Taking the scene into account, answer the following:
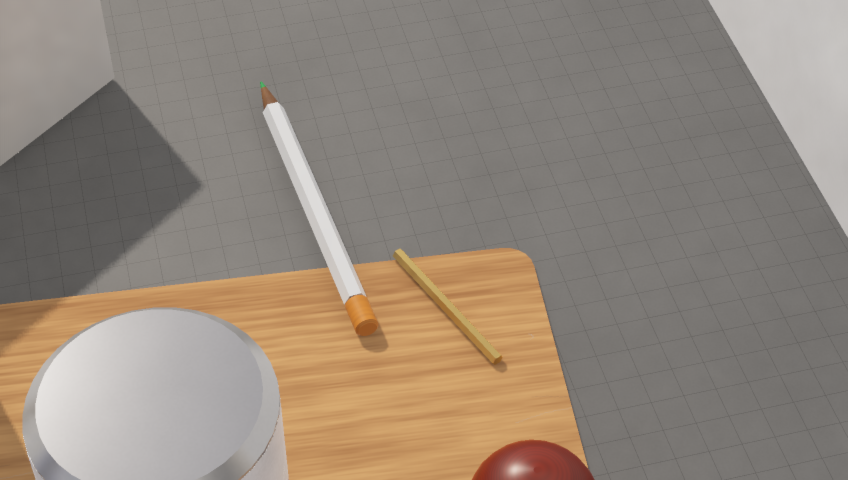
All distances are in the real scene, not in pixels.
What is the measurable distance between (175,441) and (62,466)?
28mm

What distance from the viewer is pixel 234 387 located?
407mm

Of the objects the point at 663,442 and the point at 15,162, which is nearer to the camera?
the point at 663,442

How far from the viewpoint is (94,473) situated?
38.9 centimetres

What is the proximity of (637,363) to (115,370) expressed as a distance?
0.223 m

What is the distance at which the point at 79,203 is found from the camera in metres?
0.619

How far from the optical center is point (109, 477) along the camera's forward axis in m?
0.388

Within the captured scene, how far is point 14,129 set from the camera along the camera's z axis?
2.060 feet

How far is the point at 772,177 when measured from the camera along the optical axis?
0.631 meters

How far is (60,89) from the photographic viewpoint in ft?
2.100

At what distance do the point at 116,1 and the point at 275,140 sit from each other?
0.122 m

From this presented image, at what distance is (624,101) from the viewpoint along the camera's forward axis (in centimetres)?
66.0

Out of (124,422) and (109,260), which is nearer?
(124,422)

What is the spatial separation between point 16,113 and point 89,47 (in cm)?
4.2

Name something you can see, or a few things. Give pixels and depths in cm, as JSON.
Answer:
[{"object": "pencil", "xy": [319, 217], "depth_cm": 60.2}]

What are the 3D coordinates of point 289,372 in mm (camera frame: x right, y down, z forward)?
(-48, 47, 563)

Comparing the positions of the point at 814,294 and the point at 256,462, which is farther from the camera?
the point at 814,294

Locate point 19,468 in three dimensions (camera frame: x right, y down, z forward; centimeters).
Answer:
(-13.7, 7.7, 53.5)
